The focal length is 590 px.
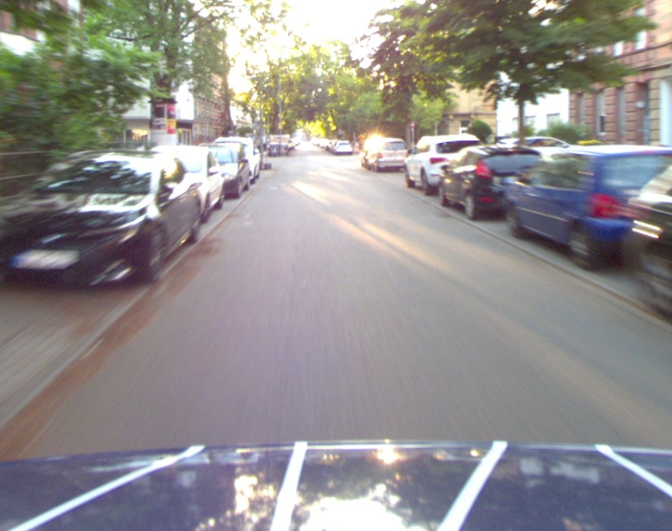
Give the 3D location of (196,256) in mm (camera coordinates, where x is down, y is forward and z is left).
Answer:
(-169, 8959, 2149)

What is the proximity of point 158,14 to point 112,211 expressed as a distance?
2416 cm

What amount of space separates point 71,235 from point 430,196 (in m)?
12.1

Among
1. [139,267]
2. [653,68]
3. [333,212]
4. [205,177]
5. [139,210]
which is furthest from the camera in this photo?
[653,68]

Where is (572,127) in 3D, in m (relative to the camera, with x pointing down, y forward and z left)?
(-7.35, 30.99, -12.36)

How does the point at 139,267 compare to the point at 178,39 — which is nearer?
the point at 139,267

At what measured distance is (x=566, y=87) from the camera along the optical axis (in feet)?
42.5

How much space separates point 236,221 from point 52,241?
7.17m

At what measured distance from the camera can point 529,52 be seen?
502 inches

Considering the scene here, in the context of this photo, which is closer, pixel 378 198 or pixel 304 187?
pixel 378 198

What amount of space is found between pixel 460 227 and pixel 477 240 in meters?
1.63

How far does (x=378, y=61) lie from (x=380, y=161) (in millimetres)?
7247

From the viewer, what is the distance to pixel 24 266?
5.55 m

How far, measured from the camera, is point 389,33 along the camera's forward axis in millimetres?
28023

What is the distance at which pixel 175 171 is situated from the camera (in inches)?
330

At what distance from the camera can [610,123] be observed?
1170 inches

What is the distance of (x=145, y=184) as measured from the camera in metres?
8.07

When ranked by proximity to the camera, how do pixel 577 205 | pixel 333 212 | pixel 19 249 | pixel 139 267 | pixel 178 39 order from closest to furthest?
1. pixel 19 249
2. pixel 139 267
3. pixel 577 205
4. pixel 333 212
5. pixel 178 39

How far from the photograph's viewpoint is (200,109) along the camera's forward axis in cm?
6106

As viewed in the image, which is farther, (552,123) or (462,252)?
(552,123)

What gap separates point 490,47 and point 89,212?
37.6ft

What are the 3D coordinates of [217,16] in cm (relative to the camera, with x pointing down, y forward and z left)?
(-1240, 2743, 601)

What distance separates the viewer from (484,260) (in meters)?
8.64
